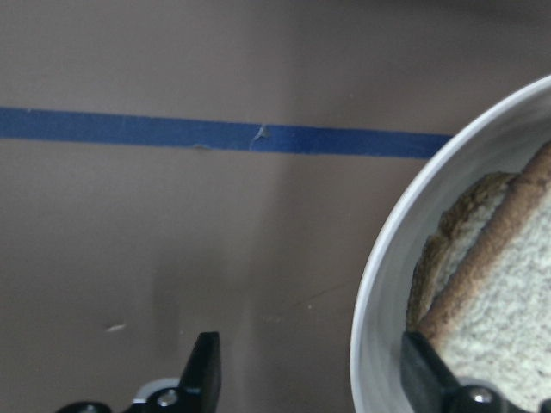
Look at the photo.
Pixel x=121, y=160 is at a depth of 0.139m.
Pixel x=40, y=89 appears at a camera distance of 0.130m.
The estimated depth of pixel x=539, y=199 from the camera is 0.141m.
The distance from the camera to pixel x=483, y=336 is 0.152m.
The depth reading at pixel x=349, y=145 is 0.153m.
